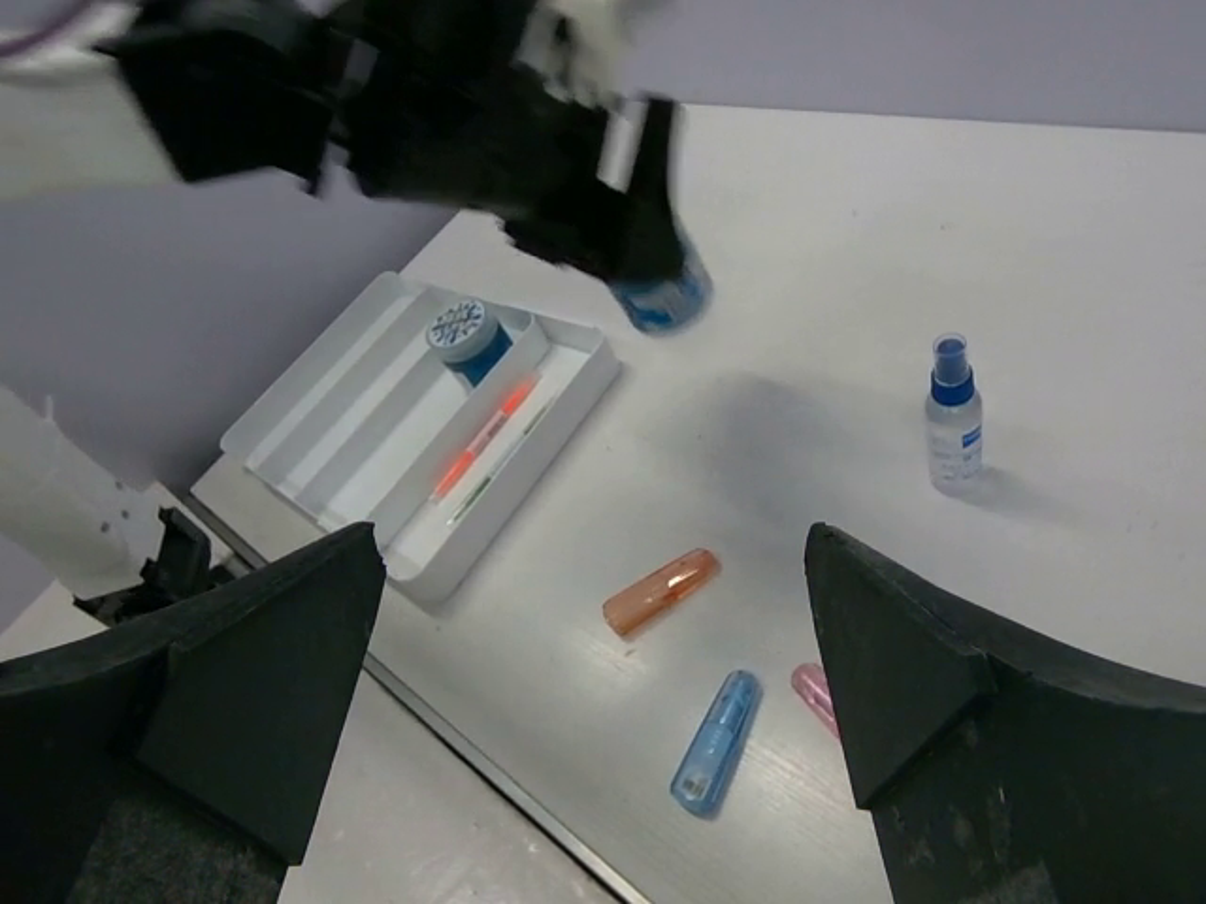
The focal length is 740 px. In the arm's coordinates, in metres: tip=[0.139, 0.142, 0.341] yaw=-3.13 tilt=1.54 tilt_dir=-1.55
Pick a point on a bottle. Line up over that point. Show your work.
Bottle: pixel (952, 403)
Going straight down, the gripper lands at: (839, 841)
Offset right in the image ≈ 0.110 m
Offset up in the image ≈ 0.200 m
Image right, in the arm's axes = (cos(yaw), sin(yaw)) = (cos(-3.13), sin(-3.13)) = (-1.000, -0.012)
Image up, in the arm's axes = (-sin(yaw), cos(yaw)) = (0.012, -1.000)
Move = offset right × image right + offset up × image up = 0.110 × (-1.000, -0.012) + 0.200 × (0.012, -1.000) = (-0.108, -0.201) m
New position = tip + move = (0.139, 0.142) + (-0.108, -0.201) = (0.031, -0.059) m
Distance to move = √((-0.108)² + (-0.201)²) = 0.228 m
Lined up before the move (within 0.02 m)? 0.228 ≥ 0.02, so no
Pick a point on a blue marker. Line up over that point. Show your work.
Blue marker: pixel (709, 763)
Going straight down, the gripper lands at: (839, 841)
Offset right in the image ≈ -0.065 m
Offset up in the image ≈ 0.043 m
Image right, in the arm's axes = (cos(yaw), sin(yaw)) = (cos(-3.13), sin(-3.13)) = (-1.000, -0.012)
Image up, in the arm's axes = (-sin(yaw), cos(yaw)) = (0.012, -1.000)
Move = offset right × image right + offset up × image up = -0.065 × (-1.000, -0.012) + 0.043 × (0.012, -1.000) = (0.066, -0.042) m
New position = tip + move = (0.139, 0.142) + (0.066, -0.042) = (0.205, 0.100) m
Distance to move = √(0.066² + (-0.042)²) = 0.078 m
Lined up before the move (within 0.02 m)? 0.078 ≥ 0.02, so no
